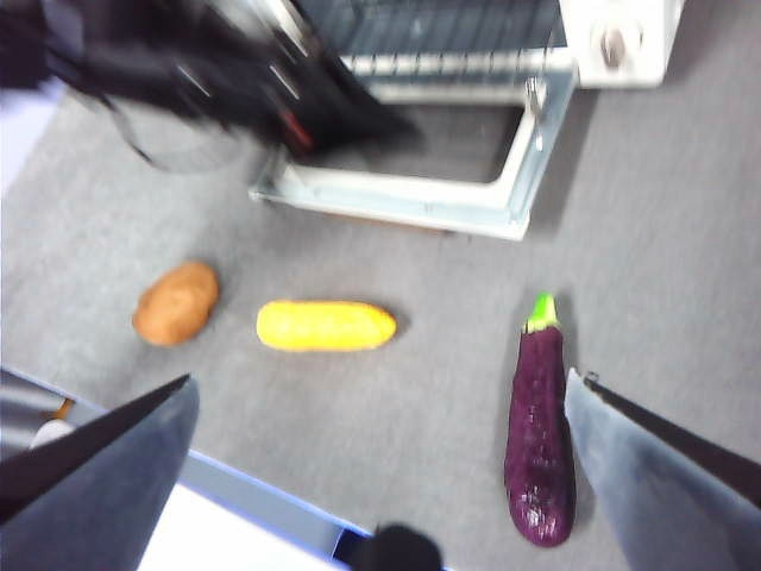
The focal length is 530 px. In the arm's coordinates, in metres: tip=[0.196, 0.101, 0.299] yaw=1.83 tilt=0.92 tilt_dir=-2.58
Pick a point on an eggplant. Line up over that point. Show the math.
Eggplant: at (540, 482)
Going straight down, the gripper lands at: (530, 502)
Offset right in the image ≈ 0.007 m
Offset up in the image ≈ 0.013 m
Image right, in the arm's axes = (cos(yaw), sin(yaw)) = (cos(1.83), sin(1.83)) = (-0.256, 0.967)
Image up, in the arm's axes = (-sin(yaw), cos(yaw)) = (-0.967, -0.256)
Move = offset right * image right + offset up * image up = 0.007 * (-0.256, 0.967) + 0.013 * (-0.967, -0.256) = (-0.014, 0.003) m
Target = tip + move = (0.196, 0.101) + (-0.014, 0.003) = (0.182, 0.104) m
Distance to move = sqrt((-0.014)^2 + 0.003^2) = 0.014 m
Already lined up (within 0.02 m)? 0.014 < 0.02, so yes
